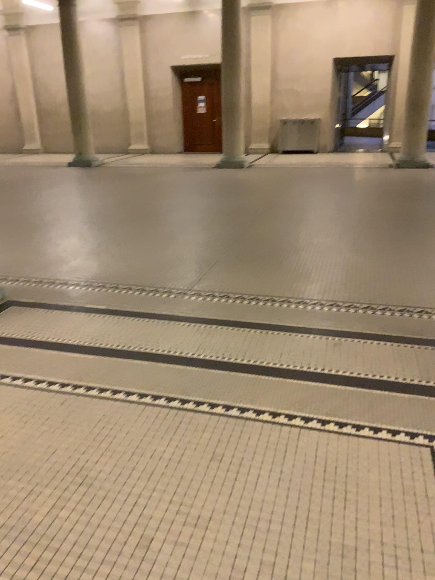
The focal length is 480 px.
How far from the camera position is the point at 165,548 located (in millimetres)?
1706

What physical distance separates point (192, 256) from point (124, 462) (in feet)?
9.75

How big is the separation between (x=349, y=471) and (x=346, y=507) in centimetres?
19

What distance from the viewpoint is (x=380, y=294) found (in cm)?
390

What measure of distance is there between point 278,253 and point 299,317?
4.81 ft

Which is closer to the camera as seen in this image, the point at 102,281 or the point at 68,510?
the point at 68,510

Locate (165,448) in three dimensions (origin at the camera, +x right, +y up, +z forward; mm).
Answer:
(-233, -752, 2199)

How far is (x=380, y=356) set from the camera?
9.68 ft

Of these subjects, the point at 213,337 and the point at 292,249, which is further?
the point at 292,249

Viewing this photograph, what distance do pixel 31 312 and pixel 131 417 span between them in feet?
5.67

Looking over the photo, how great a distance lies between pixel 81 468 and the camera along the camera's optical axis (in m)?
2.09

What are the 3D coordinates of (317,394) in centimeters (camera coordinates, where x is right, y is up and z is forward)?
(54, -59, 257)

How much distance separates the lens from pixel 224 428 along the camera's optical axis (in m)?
2.31

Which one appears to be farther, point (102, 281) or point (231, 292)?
point (102, 281)

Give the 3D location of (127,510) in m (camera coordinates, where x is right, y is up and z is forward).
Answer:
(-0.35, -0.88, 1.87)

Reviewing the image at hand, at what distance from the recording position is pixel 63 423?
7.86ft

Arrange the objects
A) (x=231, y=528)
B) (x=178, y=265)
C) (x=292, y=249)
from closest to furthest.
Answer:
1. (x=231, y=528)
2. (x=178, y=265)
3. (x=292, y=249)

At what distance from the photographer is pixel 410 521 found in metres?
1.79

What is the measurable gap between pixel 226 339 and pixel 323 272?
158 centimetres

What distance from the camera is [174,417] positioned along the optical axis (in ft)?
7.86

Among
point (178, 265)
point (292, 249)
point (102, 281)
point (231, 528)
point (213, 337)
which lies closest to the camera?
point (231, 528)

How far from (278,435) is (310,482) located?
0.30 metres

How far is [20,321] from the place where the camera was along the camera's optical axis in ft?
11.7
